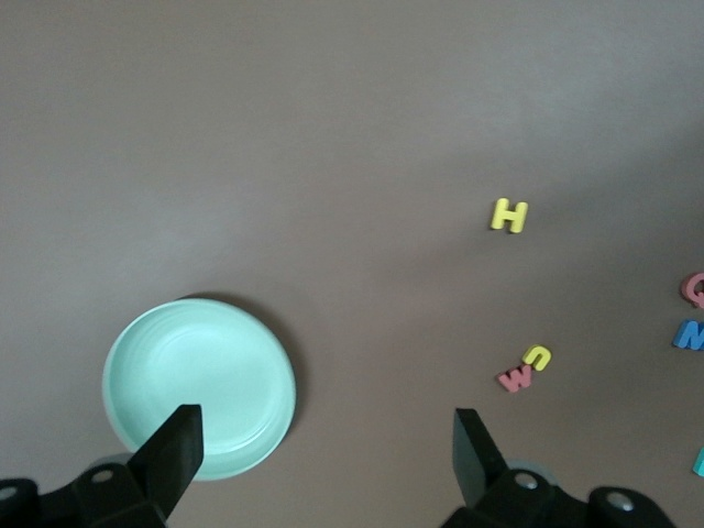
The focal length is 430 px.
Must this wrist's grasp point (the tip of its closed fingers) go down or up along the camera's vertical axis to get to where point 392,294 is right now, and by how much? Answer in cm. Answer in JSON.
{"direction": "up", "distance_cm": 3.5}

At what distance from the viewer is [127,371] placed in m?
0.454

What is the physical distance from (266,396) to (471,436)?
0.370 meters

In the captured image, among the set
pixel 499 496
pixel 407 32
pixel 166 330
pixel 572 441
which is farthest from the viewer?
pixel 572 441

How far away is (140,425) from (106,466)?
0.411 metres

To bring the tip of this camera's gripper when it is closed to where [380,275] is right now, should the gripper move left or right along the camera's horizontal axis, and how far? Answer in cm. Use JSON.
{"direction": "right", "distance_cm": 3.6}

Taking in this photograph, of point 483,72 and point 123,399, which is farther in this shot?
point 123,399

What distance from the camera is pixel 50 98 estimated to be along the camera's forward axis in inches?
16.59

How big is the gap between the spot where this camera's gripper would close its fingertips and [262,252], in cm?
30.6

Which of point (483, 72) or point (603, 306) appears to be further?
point (603, 306)

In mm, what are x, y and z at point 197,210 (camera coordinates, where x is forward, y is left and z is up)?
(439, 163, 60)

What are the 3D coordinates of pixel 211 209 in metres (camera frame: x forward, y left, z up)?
(0.439, 0.148, 0.061)

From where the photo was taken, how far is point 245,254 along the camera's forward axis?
44.7 centimetres

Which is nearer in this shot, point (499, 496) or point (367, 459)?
point (499, 496)

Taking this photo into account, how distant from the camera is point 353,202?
439 millimetres

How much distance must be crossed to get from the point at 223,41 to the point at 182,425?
1.308 ft

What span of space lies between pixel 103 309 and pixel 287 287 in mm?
200

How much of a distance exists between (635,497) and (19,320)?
1.833 ft

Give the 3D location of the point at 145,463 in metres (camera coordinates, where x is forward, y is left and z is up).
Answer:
(0.114, 0.056, -0.053)

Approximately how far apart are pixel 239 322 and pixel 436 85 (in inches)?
12.36

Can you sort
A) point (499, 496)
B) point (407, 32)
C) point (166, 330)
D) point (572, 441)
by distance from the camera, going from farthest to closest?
1. point (572, 441)
2. point (166, 330)
3. point (407, 32)
4. point (499, 496)

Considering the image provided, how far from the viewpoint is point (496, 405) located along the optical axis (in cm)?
47.6

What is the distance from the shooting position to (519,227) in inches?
17.24

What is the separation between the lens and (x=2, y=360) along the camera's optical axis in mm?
463

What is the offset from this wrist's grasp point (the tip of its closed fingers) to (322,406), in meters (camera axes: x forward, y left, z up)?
(0.310, 0.026, -0.091)

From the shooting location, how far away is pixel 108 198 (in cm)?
43.7

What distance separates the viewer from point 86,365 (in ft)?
1.525
